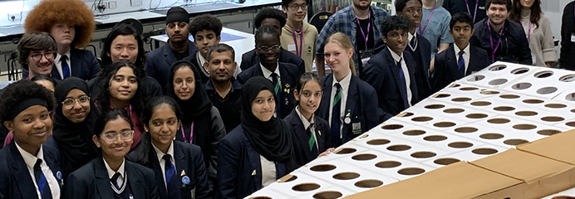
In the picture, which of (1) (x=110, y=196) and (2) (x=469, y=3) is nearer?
(1) (x=110, y=196)

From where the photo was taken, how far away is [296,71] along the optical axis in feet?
15.3

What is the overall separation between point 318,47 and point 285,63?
2.67ft

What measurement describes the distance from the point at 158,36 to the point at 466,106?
6.14 metres

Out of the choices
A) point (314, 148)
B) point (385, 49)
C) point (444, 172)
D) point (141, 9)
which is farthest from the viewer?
point (141, 9)

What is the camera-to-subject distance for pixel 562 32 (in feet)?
19.1

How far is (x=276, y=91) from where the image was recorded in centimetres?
455

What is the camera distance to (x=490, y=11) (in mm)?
5202

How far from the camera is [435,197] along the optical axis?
89.2 inches

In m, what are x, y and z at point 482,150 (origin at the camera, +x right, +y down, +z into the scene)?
(0.69, 0.18, 2.89)

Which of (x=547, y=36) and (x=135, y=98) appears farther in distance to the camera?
(x=547, y=36)

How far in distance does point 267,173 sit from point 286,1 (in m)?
2.31

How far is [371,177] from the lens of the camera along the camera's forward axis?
2679mm

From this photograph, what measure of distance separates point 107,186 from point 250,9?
329 inches

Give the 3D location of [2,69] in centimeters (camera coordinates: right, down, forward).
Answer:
(-366, -39, 1065)

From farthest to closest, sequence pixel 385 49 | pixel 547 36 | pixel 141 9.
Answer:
pixel 141 9
pixel 547 36
pixel 385 49

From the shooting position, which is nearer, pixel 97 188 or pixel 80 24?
pixel 97 188

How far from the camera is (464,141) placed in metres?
3.00

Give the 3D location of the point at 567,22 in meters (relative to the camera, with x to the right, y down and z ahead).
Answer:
(1.97, -0.54, 5.75)

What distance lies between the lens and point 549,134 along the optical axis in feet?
9.96

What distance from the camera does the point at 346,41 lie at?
424 cm

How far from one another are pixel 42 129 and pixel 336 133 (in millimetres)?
1572

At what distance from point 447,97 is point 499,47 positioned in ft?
5.46
